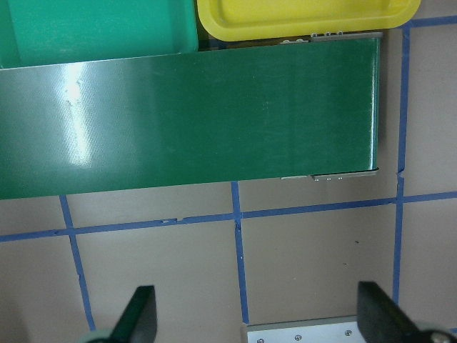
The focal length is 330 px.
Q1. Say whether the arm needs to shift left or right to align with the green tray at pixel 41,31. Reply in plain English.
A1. Left, judging by the image.

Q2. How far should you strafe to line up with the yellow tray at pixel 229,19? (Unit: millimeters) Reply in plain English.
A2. Around 13 millimeters left.

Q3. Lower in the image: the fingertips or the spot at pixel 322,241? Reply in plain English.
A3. The fingertips are lower in the image.

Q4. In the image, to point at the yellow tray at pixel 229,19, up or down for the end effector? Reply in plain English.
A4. Head up to aim at the yellow tray at pixel 229,19.

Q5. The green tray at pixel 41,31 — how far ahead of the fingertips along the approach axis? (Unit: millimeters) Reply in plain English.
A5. I'd say 279 millimeters.

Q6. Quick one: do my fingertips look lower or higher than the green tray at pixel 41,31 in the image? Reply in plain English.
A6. In the image, the fingertips appear lower than the green tray at pixel 41,31.

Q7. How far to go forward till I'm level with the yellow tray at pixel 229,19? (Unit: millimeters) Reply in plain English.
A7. The yellow tray at pixel 229,19 is 281 millimeters ahead.

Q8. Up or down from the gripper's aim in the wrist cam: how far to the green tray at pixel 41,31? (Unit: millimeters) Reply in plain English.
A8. I'd say 204 millimeters up.

